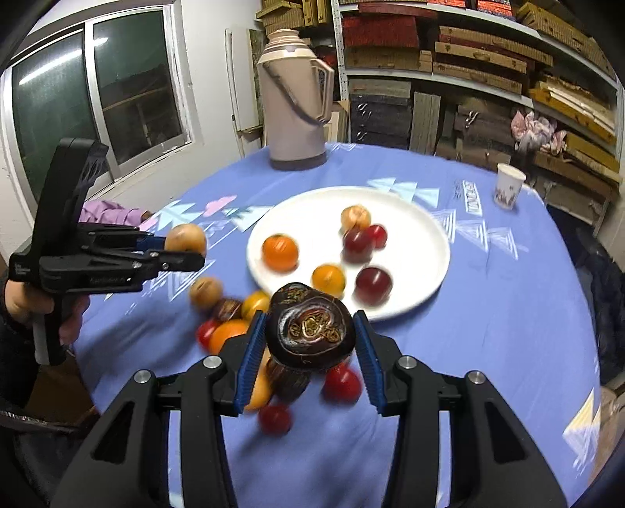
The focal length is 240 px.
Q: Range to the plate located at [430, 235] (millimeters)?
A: ~299 mm
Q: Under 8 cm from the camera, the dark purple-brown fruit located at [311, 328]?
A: no
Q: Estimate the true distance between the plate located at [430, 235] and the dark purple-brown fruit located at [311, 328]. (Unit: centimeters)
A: ~26.4 cm
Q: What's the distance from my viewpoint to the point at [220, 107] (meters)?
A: ~1.288 m
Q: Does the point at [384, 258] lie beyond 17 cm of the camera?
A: yes
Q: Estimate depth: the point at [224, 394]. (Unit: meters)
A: ~0.062 m
